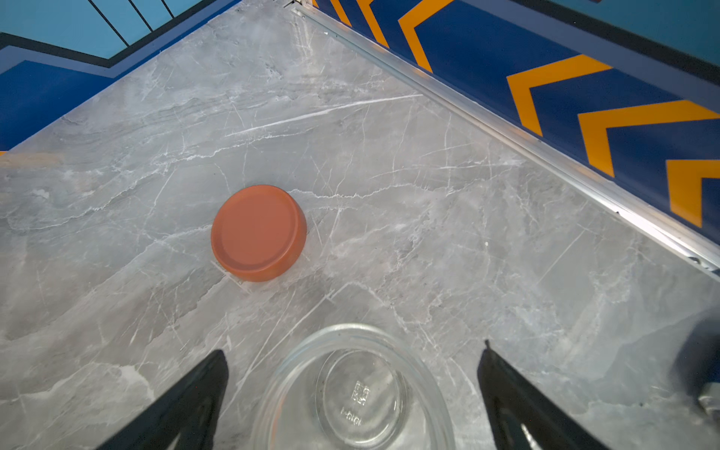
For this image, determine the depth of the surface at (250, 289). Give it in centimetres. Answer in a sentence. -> The z-distance from the camera to the surface at (250, 289) is 22.4 centimetres.
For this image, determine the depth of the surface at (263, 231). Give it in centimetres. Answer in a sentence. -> The z-distance from the camera to the surface at (263, 231) is 22.5 centimetres.
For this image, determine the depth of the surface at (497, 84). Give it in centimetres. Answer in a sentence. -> The z-distance from the camera to the surface at (497, 84) is 30.6 centimetres.
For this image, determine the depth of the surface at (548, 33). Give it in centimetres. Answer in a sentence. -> The z-distance from the camera to the surface at (548, 33) is 23.8 centimetres.
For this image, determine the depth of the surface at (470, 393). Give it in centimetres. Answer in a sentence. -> The z-distance from the camera to the surface at (470, 393) is 18.2 centimetres.
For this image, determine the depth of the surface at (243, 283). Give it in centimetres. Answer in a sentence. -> The z-distance from the camera to the surface at (243, 283) is 22.6 centimetres.
